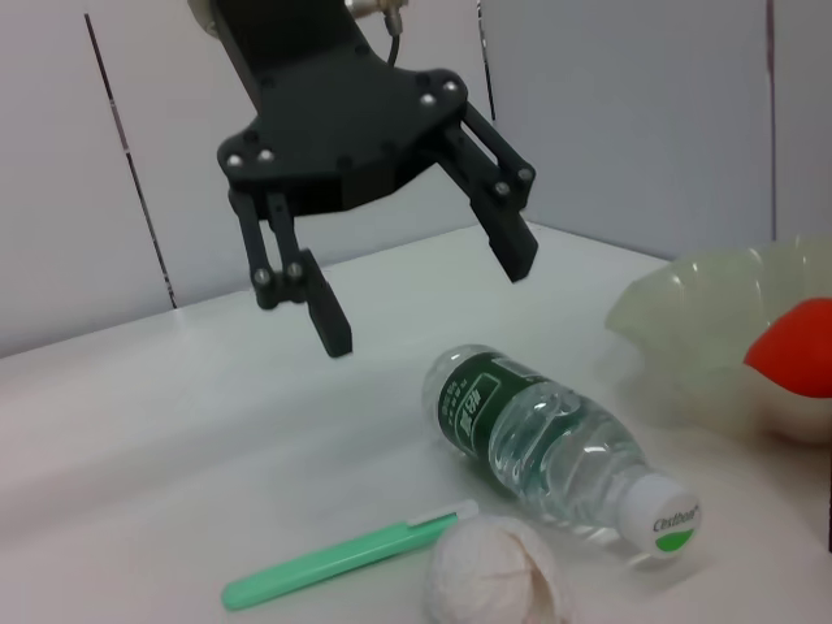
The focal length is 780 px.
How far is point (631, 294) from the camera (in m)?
0.505
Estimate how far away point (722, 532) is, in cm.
36.2
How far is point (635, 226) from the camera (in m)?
0.748
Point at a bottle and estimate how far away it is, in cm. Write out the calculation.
Location: (547, 441)
Edge pixels: (520, 499), (600, 407)
Apparent size = √((600 - 520)² + (499 - 407)²) = 122 px
Real size ≈ 5.9 cm
Distance from the camera = focal length · real size / apparent size = 780 · 5.9 / 122 = 37.7 cm
